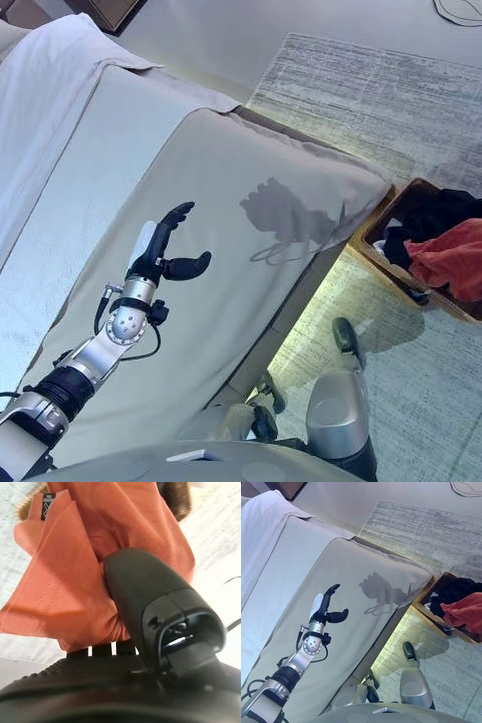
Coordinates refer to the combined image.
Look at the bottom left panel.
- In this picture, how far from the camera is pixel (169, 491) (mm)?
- Approximately 494 millimeters
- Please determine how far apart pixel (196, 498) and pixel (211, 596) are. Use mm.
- Approximately 958 millimeters
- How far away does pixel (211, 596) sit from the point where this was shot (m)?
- Approximately 1.533 meters
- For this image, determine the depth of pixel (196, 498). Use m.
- Approximately 0.871 meters
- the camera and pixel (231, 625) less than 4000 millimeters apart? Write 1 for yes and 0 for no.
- 1
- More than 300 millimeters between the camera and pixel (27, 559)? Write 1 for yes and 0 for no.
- 1
